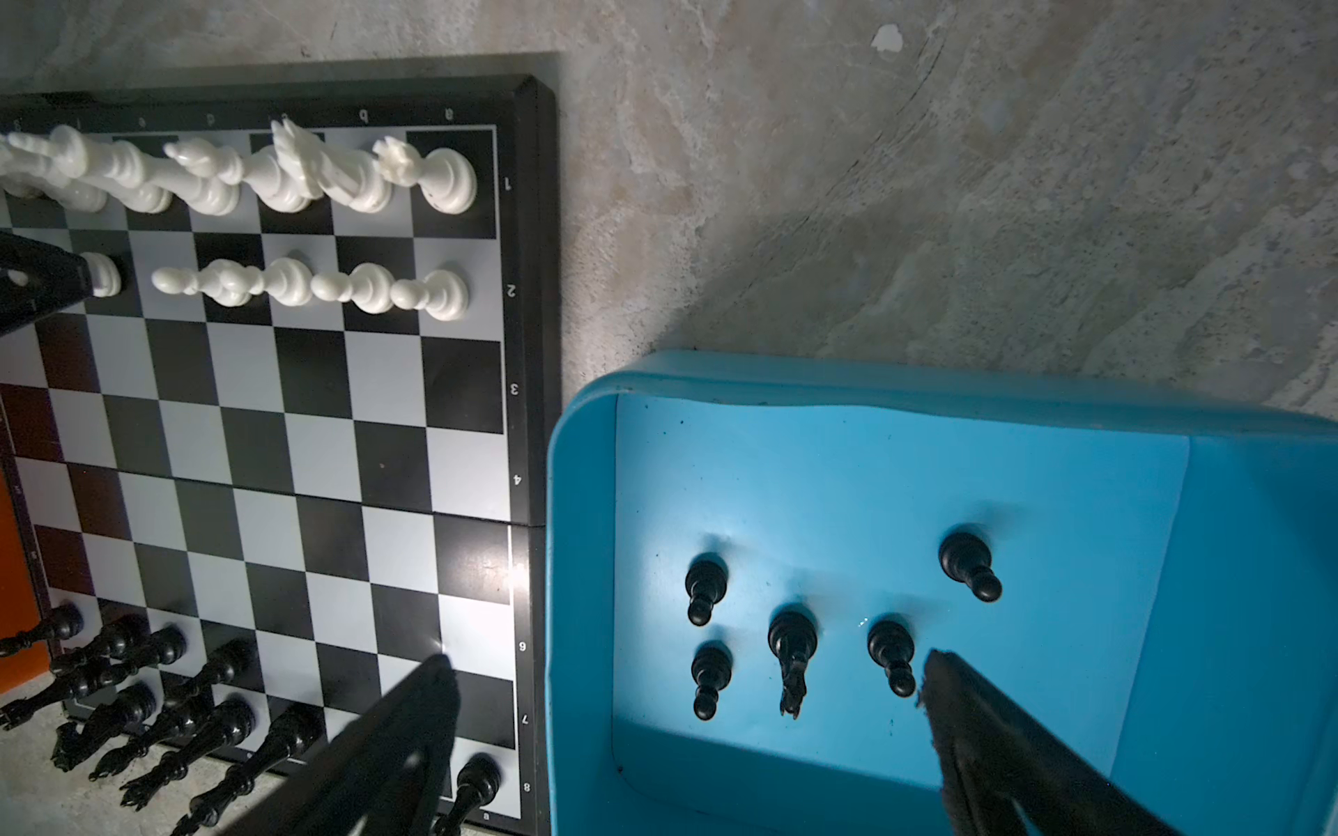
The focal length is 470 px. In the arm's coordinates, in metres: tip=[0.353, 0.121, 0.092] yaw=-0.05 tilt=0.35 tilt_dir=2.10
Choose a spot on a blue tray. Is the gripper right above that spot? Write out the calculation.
Blue tray: pixel (579, 579)
Spot straight below the gripper: (725, 516)
Offset right in the picture ≈ -0.042 m
Offset up in the picture ≈ -0.008 m
Picture right, in the arm's axes = (cos(yaw), sin(yaw)) = (cos(-0.05), sin(-0.05)) = (0.999, -0.050)
Picture up, in the arm's axes = (-sin(yaw), cos(yaw)) = (0.050, 0.999)
Move = offset right × picture right + offset up × picture up = -0.042 × (0.999, -0.050) + (-0.008) × (0.050, 0.999) = (-0.042, -0.006) m
Target = tip + move = (0.353, 0.121) + (-0.042, -0.006) = (0.311, 0.115) m
Distance to move = √((-0.042)² + (-0.006)²) = 0.042 m
Lined up (within 0.02 m)? 0.042 ≥ 0.02, so no
